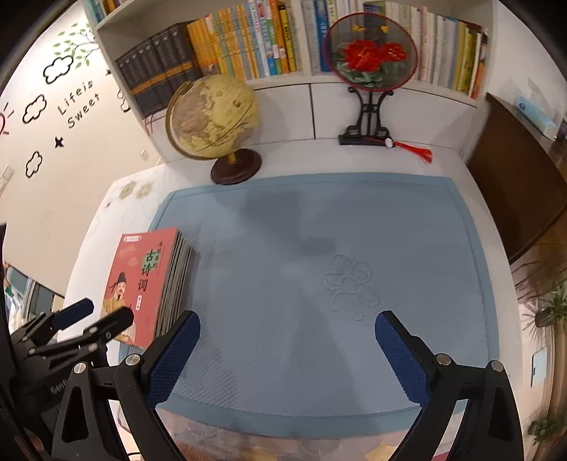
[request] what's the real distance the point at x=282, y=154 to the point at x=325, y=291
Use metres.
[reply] about 0.378 metres
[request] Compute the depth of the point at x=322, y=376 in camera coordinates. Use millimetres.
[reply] about 279 millimetres
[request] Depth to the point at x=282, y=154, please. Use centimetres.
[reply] about 53.7 centimetres
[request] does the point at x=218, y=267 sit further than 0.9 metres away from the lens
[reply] nope
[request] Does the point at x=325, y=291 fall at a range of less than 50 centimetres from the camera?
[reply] yep
